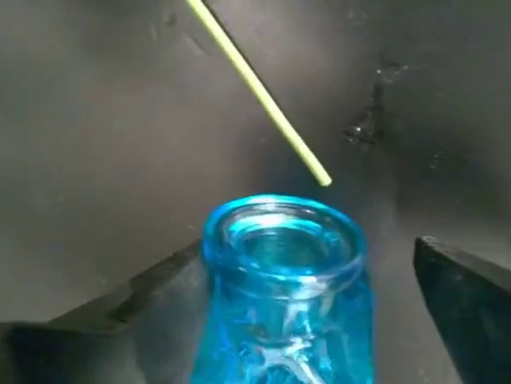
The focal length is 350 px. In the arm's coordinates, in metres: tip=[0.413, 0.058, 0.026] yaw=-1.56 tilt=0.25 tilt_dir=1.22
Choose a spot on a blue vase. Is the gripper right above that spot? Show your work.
Blue vase: pixel (289, 334)
Going straight down, the gripper lands at: (323, 252)
Gap right in the image: about -0.005 m
Gap up in the image: about -0.016 m
Image right, in the arm's axes = (cos(yaw), sin(yaw)) = (cos(-1.56), sin(-1.56)) = (0.011, -1.000)
Image up, in the arm's axes = (-sin(yaw), cos(yaw)) = (1.000, 0.011)
Move = gap right * image right + gap up * image up = -0.005 * (0.011, -1.000) + (-0.016) * (1.000, 0.011) = (-0.016, 0.005) m
Target = tip + move = (0.413, 0.058) + (-0.016, 0.005) = (0.397, 0.063) m
Distance to move = sqrt((-0.016)^2 + 0.005^2) = 0.017 m
Lined up (within 0.02 m)? 0.017 < 0.02, so yes
